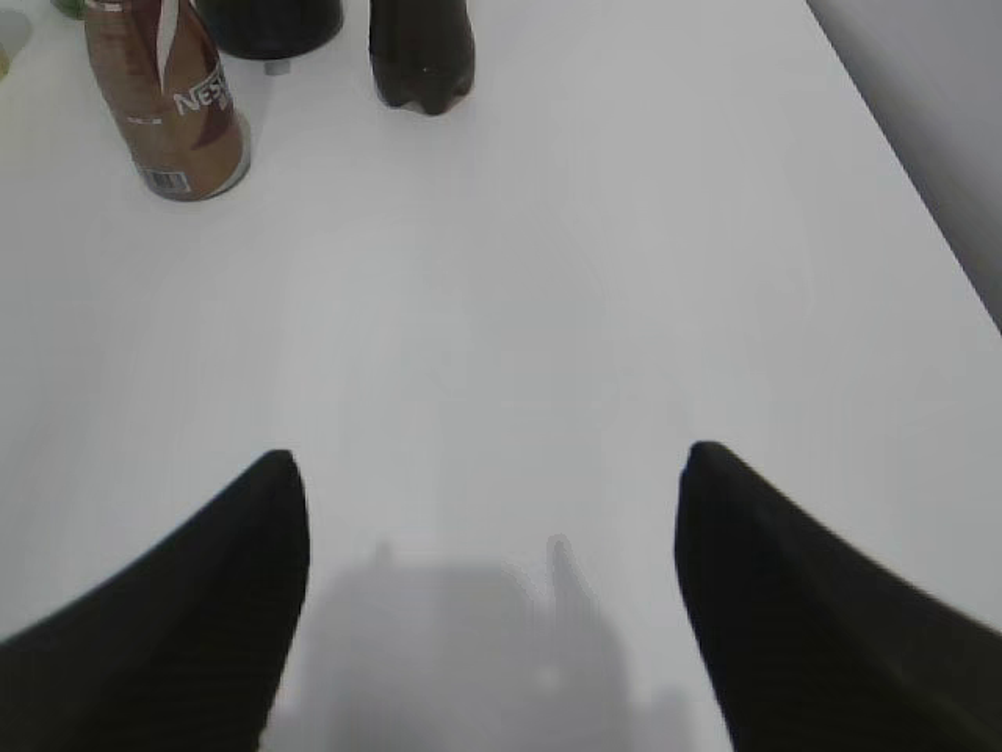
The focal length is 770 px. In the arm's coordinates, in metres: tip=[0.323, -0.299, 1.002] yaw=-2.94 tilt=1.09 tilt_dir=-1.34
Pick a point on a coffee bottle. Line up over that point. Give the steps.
Coffee bottle: at (165, 102)
Where the gripper would land: (515, 734)
Gap right in the image ≈ -0.148 m
Gap up in the image ≈ 0.249 m
Image right, in the arm's axes = (cos(yaw), sin(yaw)) = (cos(-2.94), sin(-2.94)) = (-0.980, -0.200)
Image up, in the arm's axes = (-sin(yaw), cos(yaw)) = (0.200, -0.980)
Move = gap right × image right + gap up × image up = -0.148 × (-0.980, -0.200) + 0.249 × (0.200, -0.980) = (0.195, -0.214) m
Target = tip + move = (0.323, -0.299) + (0.195, -0.214) = (0.518, -0.513) m
Distance to move = √(0.195² + (-0.214)²) = 0.290 m
Lined up to begin with (within 0.02 m)? 0.290 ≥ 0.02, so no
